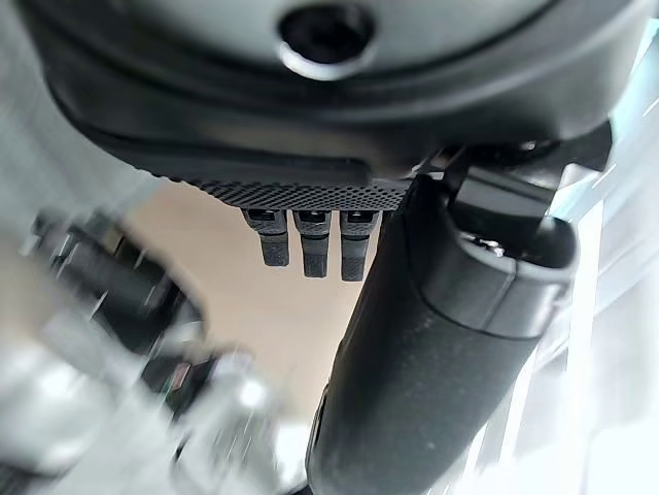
In three-dimensional space, how far apart are the point at (51, 239) and the point at (56, 169)?
a) 83.6 inches
b) 22.0 inches
c) 42.8 inches
Answer: b
What's the z-distance of the point at (391, 337) from the camera?
a) 2.6 inches
b) 1.2 inches
c) 5.7 inches
Answer: a
distance from camera to the point at (406, 341)?
a) 4.7 inches
b) 2.5 inches
Answer: b
Farther one, the point at (57, 392) or the point at (243, 67)?
a) the point at (243, 67)
b) the point at (57, 392)
Answer: b
Is it the case that the point at (372, 416) lies farther from the camera than the point at (56, 169)?
a) No
b) Yes
Answer: a
what is distance of the point at (51, 239) to the camera
a) 0.9 inches
b) 2.0 inches
c) 4.4 inches
d) 9.7 inches
Answer: d
